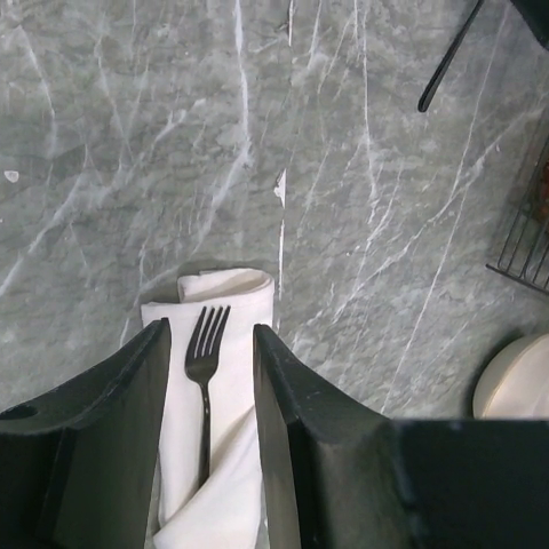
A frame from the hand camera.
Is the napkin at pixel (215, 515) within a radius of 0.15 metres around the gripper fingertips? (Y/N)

N

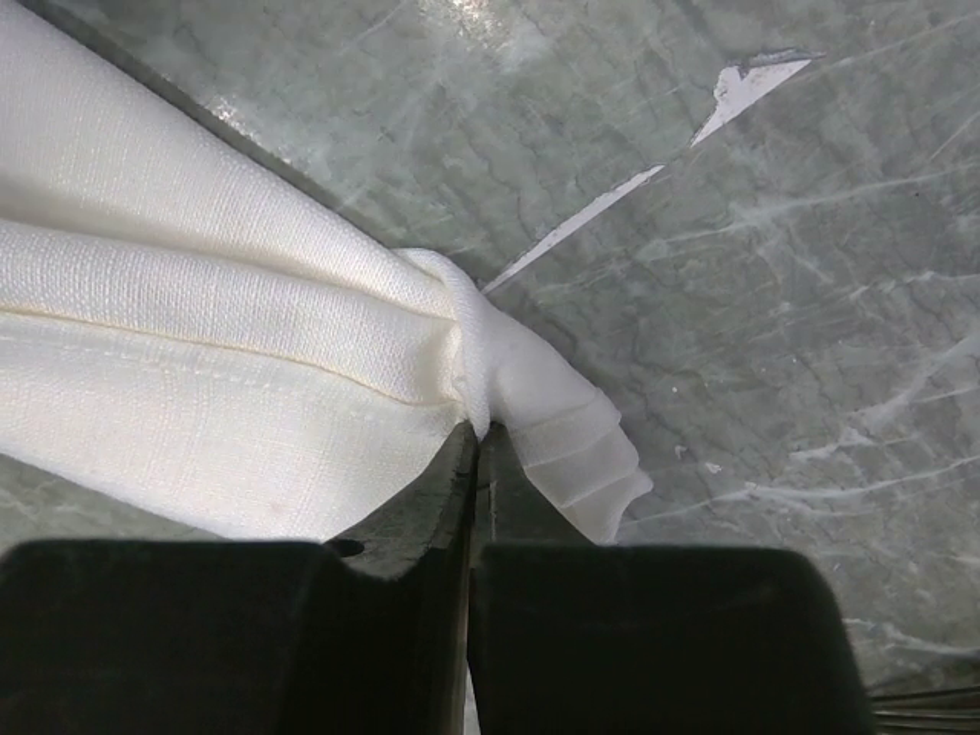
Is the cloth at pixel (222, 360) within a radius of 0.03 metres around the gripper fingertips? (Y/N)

N

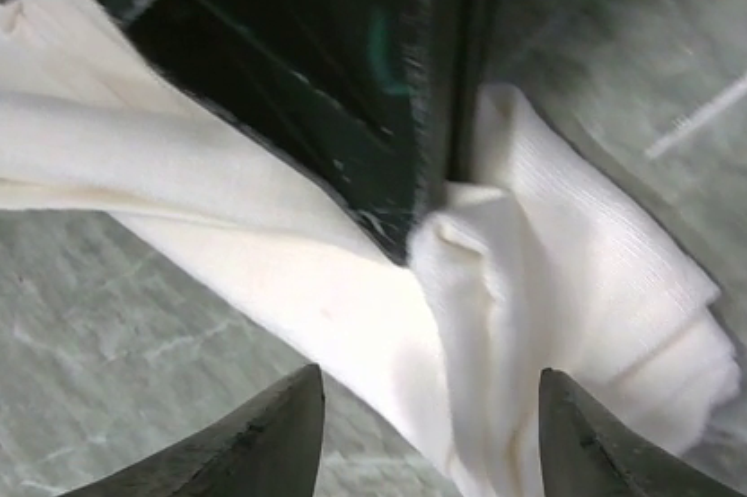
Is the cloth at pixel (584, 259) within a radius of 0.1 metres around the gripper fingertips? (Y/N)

Y

